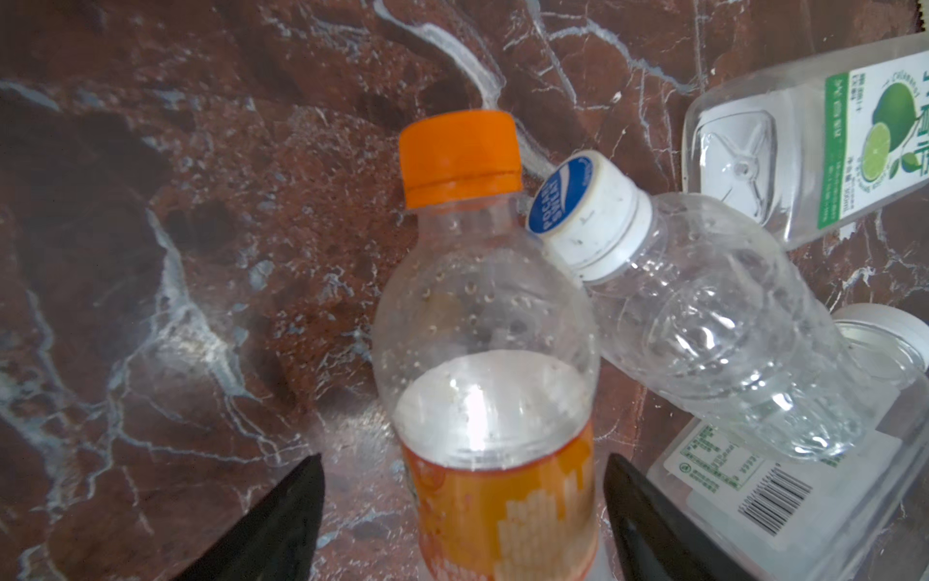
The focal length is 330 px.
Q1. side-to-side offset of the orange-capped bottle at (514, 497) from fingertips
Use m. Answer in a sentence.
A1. The lateral move that lines the hand up with the orange-capped bottle at (514, 497) is 0.012 meters to the right.

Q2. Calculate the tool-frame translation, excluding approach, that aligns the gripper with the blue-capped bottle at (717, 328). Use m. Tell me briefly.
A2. Shift 0.070 meters to the right and 0.039 meters up.

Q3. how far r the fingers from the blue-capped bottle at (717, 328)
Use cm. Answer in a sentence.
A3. The blue-capped bottle at (717, 328) is located 8.2 centimeters from the end effector's fingertips.

